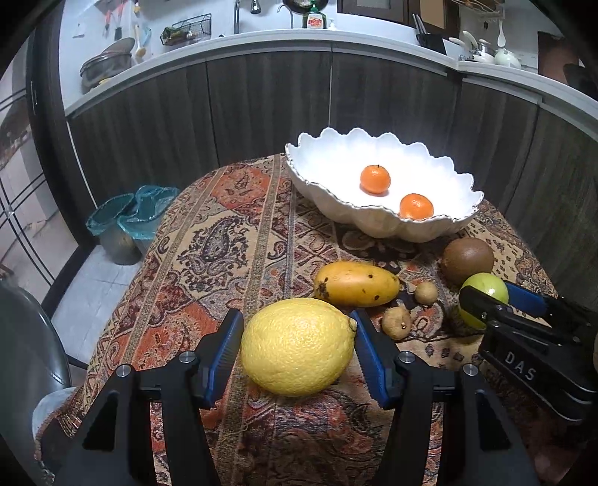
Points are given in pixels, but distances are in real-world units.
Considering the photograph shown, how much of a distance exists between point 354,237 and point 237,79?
2.174 feet

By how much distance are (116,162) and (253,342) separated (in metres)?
1.122

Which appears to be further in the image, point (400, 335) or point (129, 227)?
point (129, 227)

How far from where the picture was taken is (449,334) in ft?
0.543

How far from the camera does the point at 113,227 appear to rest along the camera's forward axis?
0.722 metres

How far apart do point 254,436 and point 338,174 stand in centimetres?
35.5

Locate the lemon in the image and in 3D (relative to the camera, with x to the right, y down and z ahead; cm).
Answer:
[298, 345], at (0.1, 3.8, 9.1)

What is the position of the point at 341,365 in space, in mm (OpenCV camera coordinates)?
(20, 50, 94)

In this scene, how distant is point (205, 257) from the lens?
23.2 cm

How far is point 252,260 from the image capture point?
230mm

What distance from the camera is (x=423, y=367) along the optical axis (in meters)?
0.064

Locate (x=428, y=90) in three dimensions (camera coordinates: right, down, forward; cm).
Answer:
(43.6, -54.1, 52.1)

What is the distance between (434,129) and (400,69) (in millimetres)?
245

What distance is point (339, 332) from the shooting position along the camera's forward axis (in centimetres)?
9.7

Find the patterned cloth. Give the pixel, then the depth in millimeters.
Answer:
[224, 243], 245 millimeters

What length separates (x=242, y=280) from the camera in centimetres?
21.1

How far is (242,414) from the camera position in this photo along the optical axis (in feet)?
0.413

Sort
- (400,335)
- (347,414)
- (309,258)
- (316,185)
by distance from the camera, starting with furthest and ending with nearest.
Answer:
(309,258), (316,185), (400,335), (347,414)

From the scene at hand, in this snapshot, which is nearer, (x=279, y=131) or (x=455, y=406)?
(x=455, y=406)
